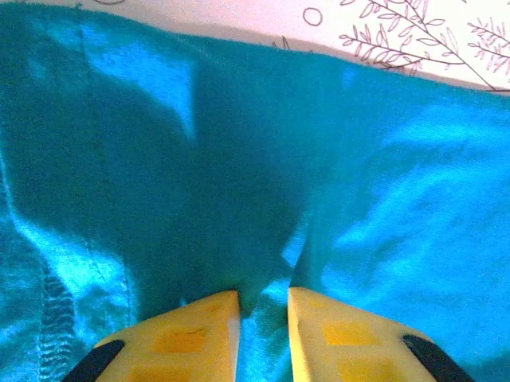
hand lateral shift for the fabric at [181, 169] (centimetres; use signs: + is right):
-2
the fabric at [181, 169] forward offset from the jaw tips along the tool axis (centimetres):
1
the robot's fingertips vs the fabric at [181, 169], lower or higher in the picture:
lower
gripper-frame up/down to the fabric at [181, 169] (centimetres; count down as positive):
-4
